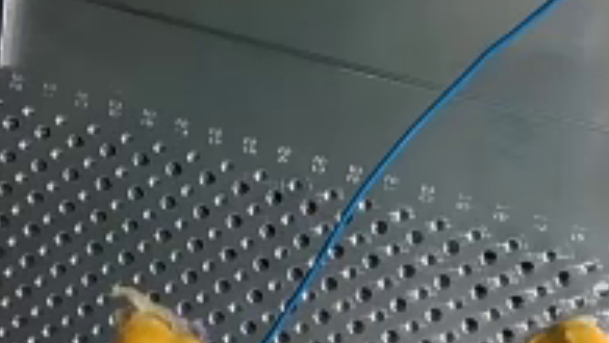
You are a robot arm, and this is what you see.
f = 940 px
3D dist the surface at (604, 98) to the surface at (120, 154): 262 millimeters
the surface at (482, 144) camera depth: 474 millimeters
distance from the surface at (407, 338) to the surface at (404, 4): 179 millimeters
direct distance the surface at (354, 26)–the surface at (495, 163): 100 millimeters
